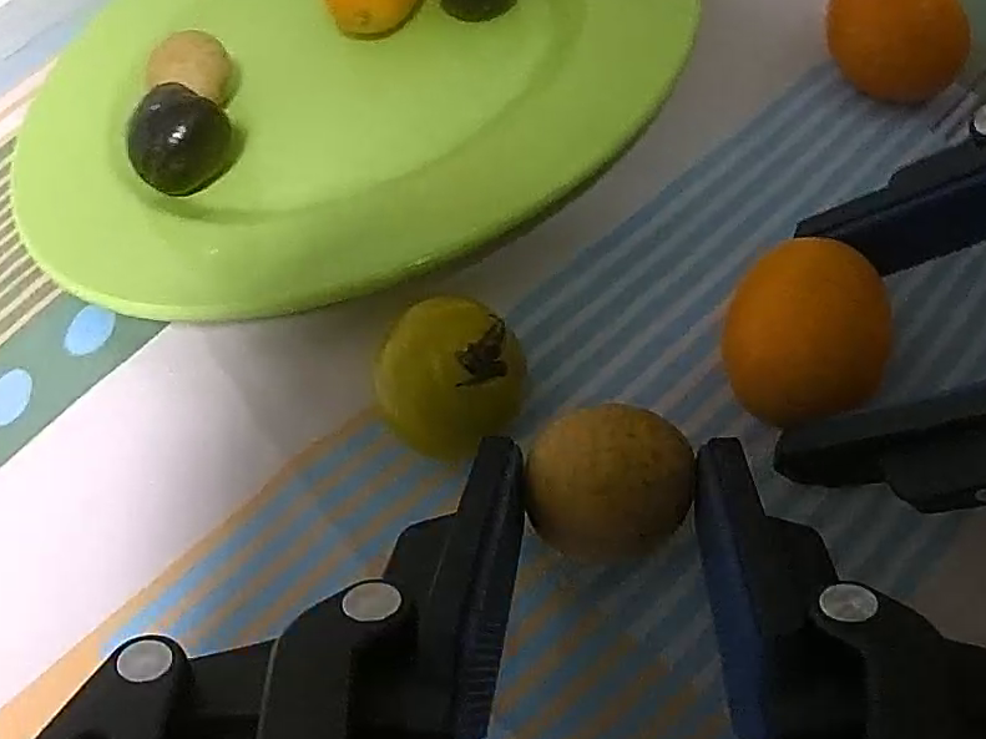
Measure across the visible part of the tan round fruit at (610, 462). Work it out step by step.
Actual size: about 2.5 cm
Edge pixels: (610, 403), (610, 561)
Size in the image = 561 - 403 = 158 px
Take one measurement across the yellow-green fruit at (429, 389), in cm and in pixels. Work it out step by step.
Actual size: about 2.7 cm
Edge pixels: (387, 423), (506, 328)
Size in the image = sqrt((506 - 387)^2 + (423 - 328)^2) = 152 px
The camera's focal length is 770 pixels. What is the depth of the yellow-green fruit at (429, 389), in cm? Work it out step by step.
Distance from the camera = focal length * actual size / size in the image = 770 * 2.7 / 152 = 13.7 cm
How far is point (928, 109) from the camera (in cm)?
19.5
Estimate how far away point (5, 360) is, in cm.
15.9
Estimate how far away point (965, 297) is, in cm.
15.6
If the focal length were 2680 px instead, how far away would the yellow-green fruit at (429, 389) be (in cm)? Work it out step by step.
Distance from the camera = focal length * actual size / size in the image = 2680 * 2.7 / 152 = 47.6 cm
